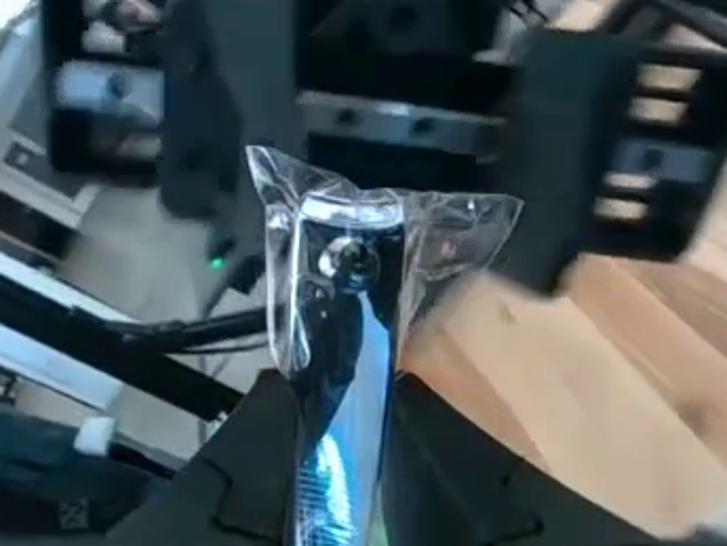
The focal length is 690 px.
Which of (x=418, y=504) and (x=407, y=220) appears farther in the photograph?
(x=407, y=220)

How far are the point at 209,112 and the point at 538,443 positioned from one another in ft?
1.37

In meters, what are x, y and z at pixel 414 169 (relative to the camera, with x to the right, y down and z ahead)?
(0.013, -0.029, 0.193)

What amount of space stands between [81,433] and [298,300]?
6.207ft

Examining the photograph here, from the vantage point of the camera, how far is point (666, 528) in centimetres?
41.3

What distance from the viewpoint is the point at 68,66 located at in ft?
0.58

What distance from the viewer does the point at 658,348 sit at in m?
0.48

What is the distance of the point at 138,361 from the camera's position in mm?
664

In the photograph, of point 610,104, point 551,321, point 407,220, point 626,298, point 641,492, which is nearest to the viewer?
point 407,220

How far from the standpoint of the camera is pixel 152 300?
487.5 centimetres

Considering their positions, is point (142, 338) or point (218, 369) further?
point (218, 369)

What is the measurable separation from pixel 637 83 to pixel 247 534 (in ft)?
0.51

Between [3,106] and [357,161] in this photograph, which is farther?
[3,106]

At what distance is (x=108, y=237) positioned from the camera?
4875 millimetres

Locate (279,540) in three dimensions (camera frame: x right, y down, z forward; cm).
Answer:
(-0.7, 2.3, 5.9)

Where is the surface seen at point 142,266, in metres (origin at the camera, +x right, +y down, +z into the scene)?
(-1.642, -0.048, 4.903)

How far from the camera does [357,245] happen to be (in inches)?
3.97

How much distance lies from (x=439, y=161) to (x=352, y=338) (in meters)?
0.10

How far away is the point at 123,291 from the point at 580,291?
4735 mm

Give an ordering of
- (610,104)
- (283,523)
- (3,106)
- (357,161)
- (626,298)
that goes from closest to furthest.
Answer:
(283,523) < (610,104) < (357,161) < (626,298) < (3,106)

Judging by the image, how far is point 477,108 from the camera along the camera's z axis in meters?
0.19

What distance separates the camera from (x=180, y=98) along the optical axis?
0.17m

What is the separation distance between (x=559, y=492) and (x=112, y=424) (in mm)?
1805
